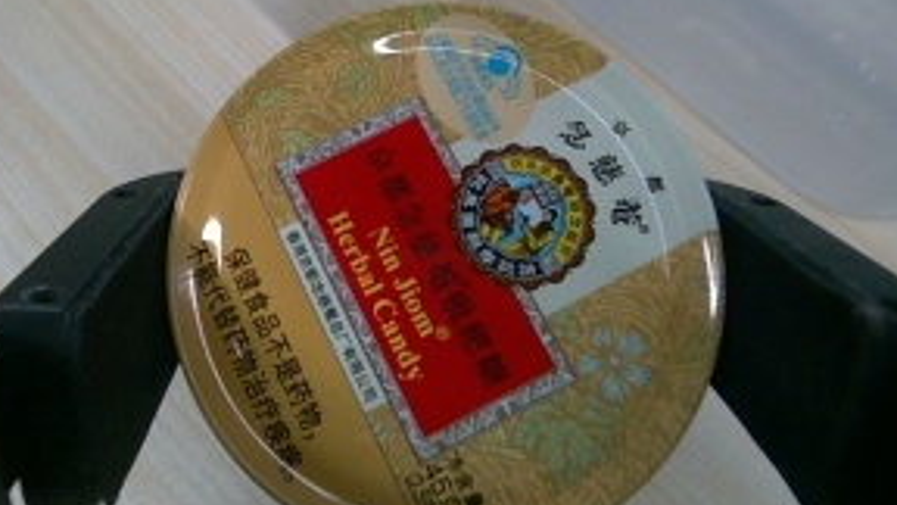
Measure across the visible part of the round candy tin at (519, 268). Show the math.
Physical span ≈ 6.3 cm
Edge pixels: (172, 268), (717, 268)
Apparent span = 717 − 172 = 545 px
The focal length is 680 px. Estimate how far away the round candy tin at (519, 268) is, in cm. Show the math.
Depth = focal length × physical span / apparent span = 680 × 6.3 / 545 = 7.9 cm
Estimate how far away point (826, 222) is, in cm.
16.9
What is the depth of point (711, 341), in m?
0.076
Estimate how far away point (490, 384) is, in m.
0.075
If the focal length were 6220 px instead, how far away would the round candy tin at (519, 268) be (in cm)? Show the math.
Depth = focal length × physical span / apparent span = 6220 × 6.3 / 545 = 71.9 cm
